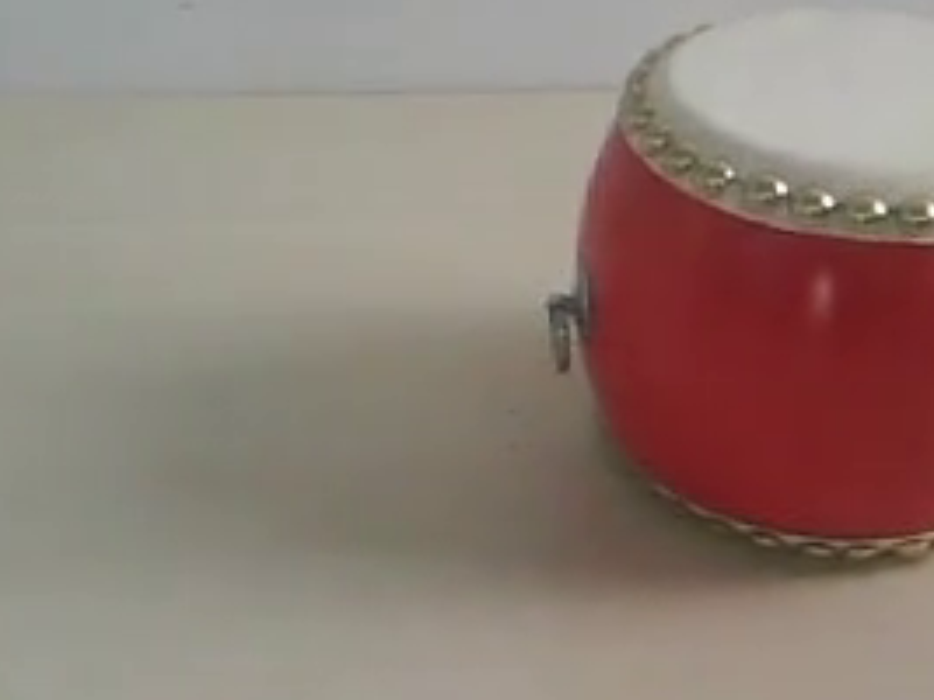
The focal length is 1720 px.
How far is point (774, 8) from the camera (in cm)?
67.7
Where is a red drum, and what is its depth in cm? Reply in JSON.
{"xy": [844, 306], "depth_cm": 38.3}
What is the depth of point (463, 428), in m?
0.479
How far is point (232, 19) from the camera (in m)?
0.649
